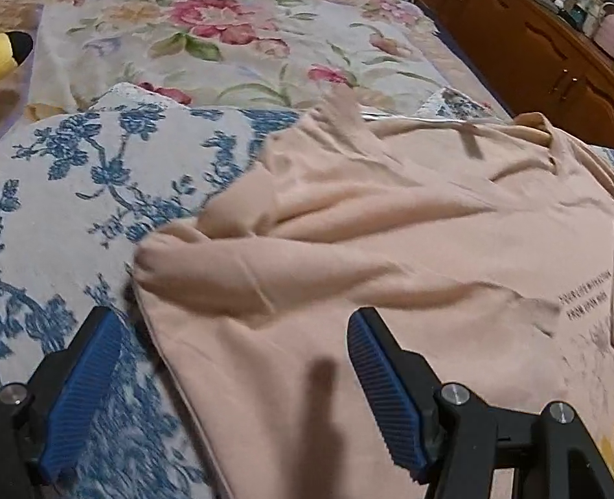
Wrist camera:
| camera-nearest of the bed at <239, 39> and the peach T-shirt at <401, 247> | The peach T-shirt. |
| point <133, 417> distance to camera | 11.5 cm. |
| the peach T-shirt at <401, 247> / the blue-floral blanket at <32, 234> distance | 16.5 cm. |
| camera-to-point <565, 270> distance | 22.0 cm. |
